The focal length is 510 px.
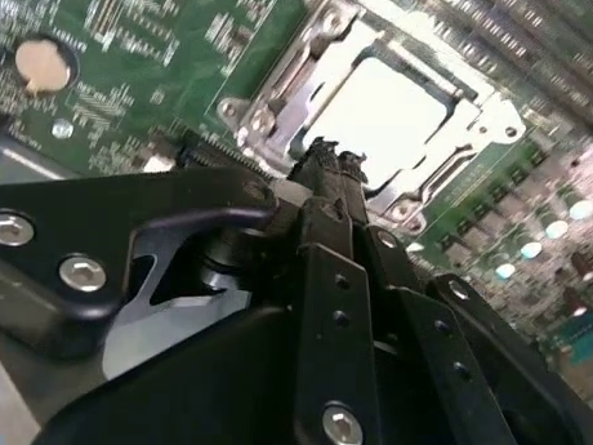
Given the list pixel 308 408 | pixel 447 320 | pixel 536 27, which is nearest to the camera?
pixel 308 408

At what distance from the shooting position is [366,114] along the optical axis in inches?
7.38

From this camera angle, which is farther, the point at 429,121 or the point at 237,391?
the point at 429,121

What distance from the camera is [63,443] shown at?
2.11 inches

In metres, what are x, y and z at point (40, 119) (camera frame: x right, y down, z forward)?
(-0.103, -0.042, 0.203)

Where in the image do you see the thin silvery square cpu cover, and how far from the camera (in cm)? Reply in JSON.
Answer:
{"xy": [378, 105], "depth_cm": 18.5}

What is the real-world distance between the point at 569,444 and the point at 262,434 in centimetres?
5.5

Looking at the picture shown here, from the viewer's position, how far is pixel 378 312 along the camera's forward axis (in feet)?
0.345

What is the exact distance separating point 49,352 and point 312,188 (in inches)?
3.29

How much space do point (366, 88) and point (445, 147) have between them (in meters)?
0.040

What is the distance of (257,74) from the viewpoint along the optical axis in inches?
7.41

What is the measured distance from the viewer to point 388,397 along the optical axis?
8.1cm

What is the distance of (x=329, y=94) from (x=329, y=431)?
14.2 cm

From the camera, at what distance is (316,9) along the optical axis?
0.170 m

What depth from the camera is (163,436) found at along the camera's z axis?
59mm

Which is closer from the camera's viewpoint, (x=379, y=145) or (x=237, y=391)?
(x=237, y=391)

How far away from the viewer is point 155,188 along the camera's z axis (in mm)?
94

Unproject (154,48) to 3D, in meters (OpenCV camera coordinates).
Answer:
(-0.052, -0.064, 0.184)
